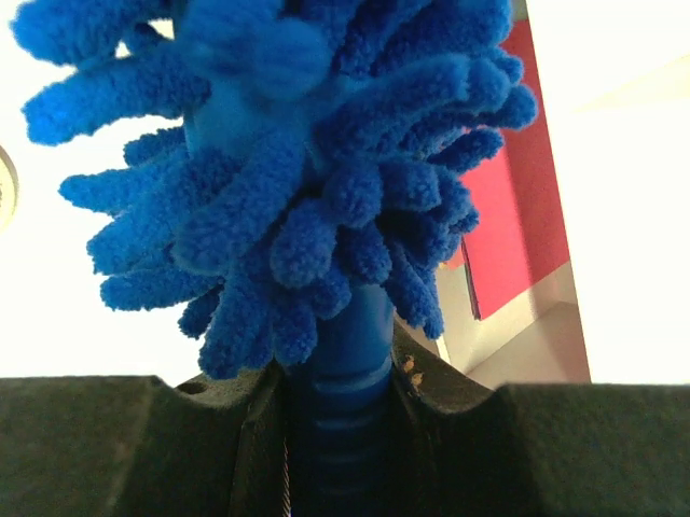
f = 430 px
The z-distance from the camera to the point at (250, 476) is 62 millimeters.
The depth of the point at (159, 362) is 340 millimeters.
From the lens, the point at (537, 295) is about 383 millimeters away.
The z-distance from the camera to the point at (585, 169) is 195 millimeters.
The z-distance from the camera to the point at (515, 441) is 32 millimeters.
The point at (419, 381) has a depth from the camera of 81 millimeters.
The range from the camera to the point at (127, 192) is 73 millimeters.
